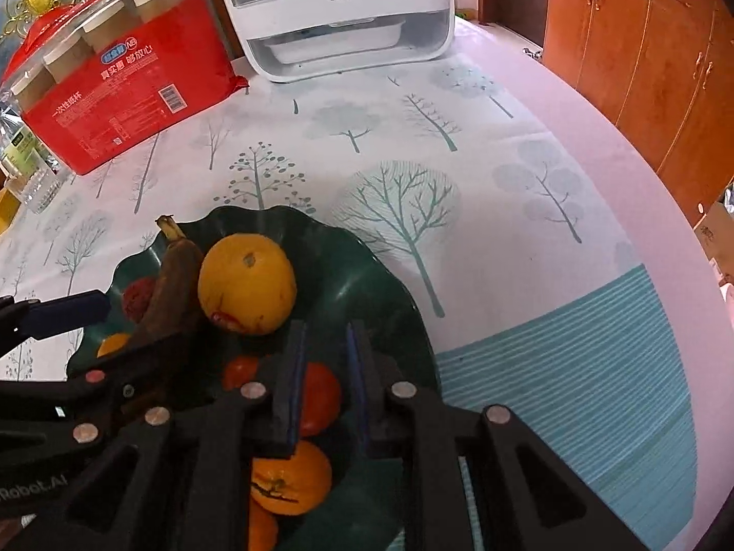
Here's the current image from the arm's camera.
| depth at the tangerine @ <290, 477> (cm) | 10 |
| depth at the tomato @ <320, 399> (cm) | 13 |
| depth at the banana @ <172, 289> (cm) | 17 |
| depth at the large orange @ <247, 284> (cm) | 14 |
